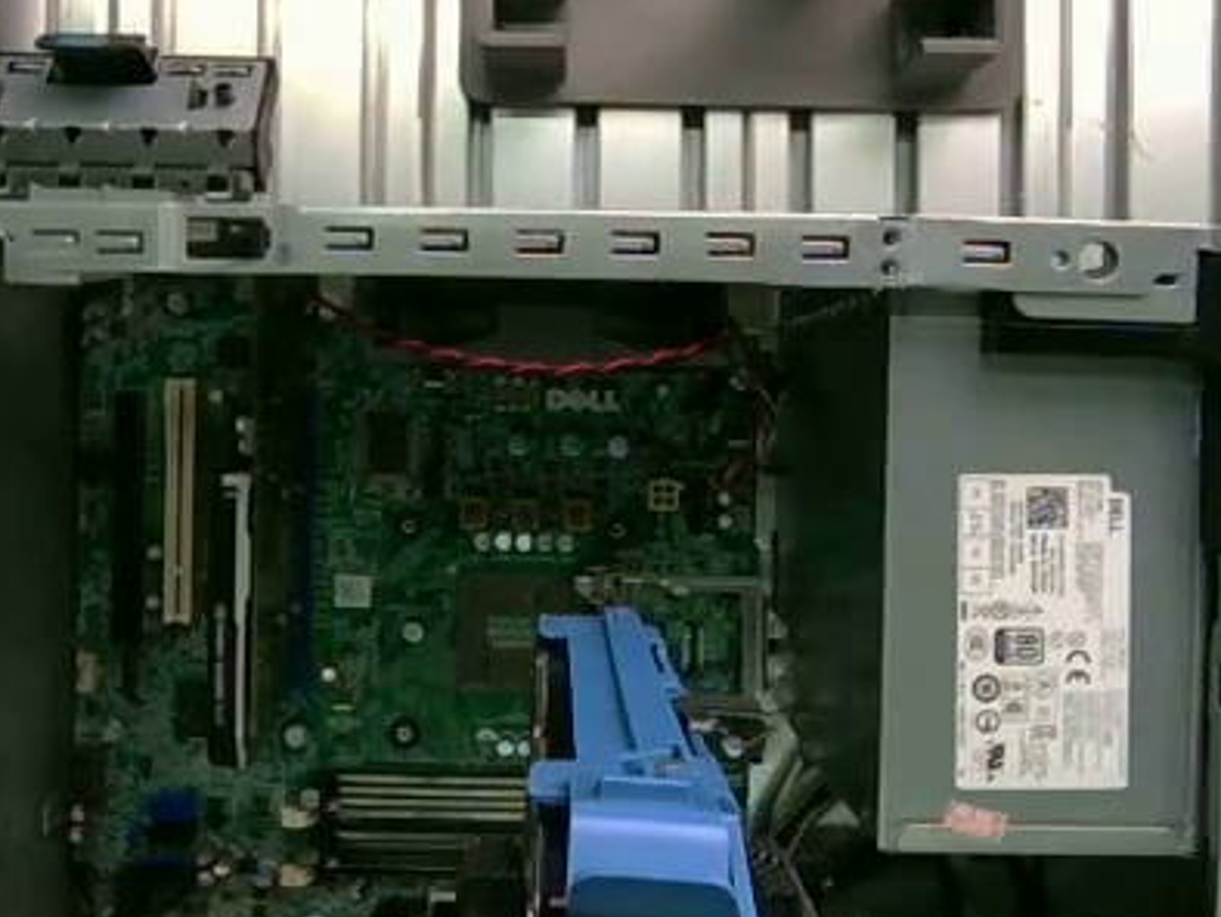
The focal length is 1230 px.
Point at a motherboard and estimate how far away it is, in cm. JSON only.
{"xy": [339, 515], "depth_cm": 44.0}
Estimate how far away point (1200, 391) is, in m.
0.30
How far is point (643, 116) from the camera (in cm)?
45.3
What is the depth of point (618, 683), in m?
0.20
